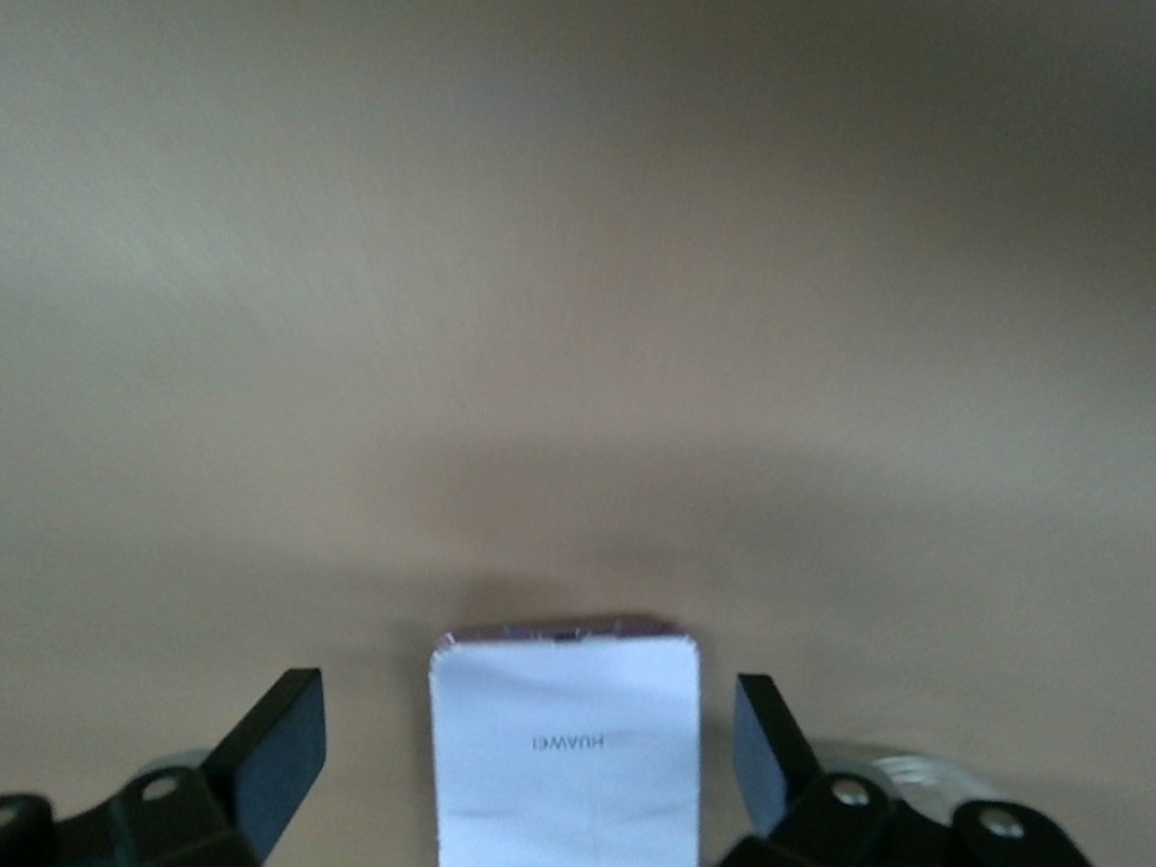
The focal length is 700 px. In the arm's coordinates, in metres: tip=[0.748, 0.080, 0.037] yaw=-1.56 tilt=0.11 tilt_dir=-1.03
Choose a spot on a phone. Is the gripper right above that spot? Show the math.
Phone: at (562, 741)
Going straight down, the gripper lands at: (532, 650)
Offset right in the picture ≈ 0.009 m
Offset up in the picture ≈ -0.026 m
Picture right, in the arm's axes = (cos(yaw), sin(yaw)) = (cos(-1.56), sin(-1.56)) = (0.011, -1.000)
Picture up, in the arm's axes = (-sin(yaw), cos(yaw)) = (1.000, 0.011)
Move = offset right · picture right + offset up · picture up = 0.009 · (0.011, -1.000) + (-0.026) · (1.000, 0.011) = (-0.026, -0.009) m
Goal = tip + move = (0.748, 0.080) + (-0.026, -0.009) = (0.722, 0.071) m
Length of the move = √((-0.026)² + (-0.009)²) = 0.028 m
Lined up (within 0.02 m)? 0.028 ≥ 0.02, so no
